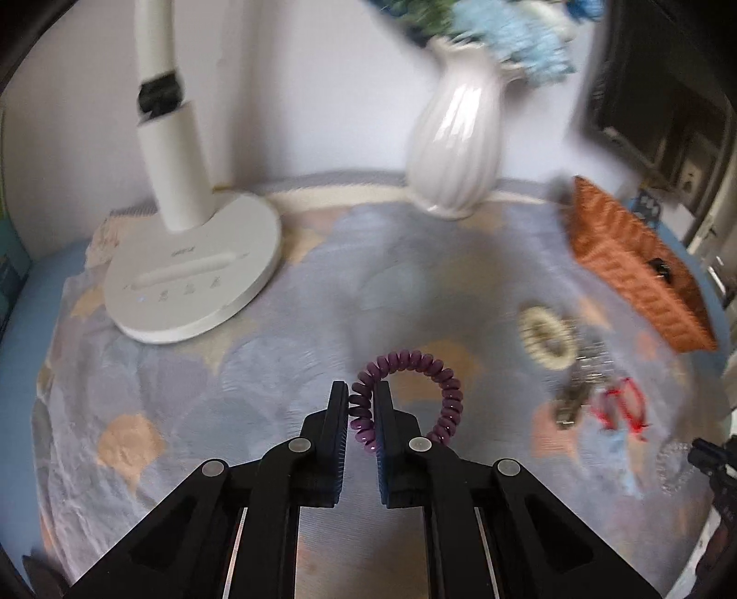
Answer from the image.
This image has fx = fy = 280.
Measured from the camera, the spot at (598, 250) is 226 mm away.
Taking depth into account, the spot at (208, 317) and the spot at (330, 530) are 136 mm apart.
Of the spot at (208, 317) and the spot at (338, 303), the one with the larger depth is the spot at (338, 303).
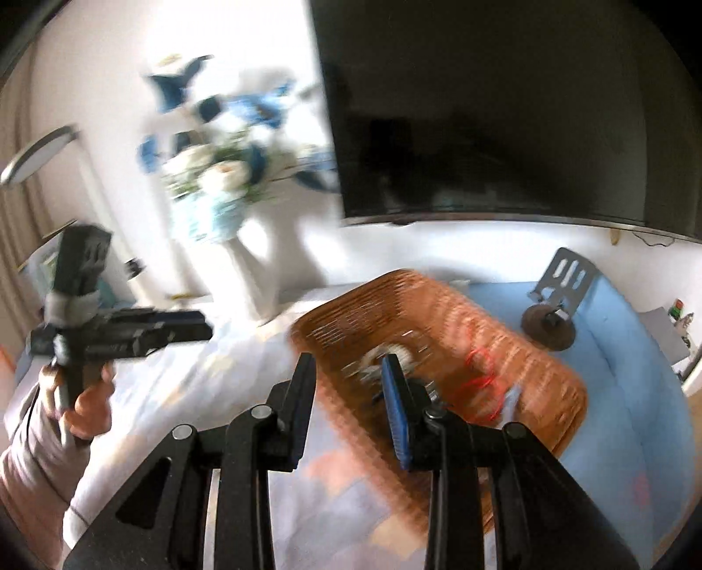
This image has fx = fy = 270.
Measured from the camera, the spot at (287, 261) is 451 mm away.
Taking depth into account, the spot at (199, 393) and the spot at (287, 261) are 258 mm apart.
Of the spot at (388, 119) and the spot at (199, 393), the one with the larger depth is the spot at (199, 393).
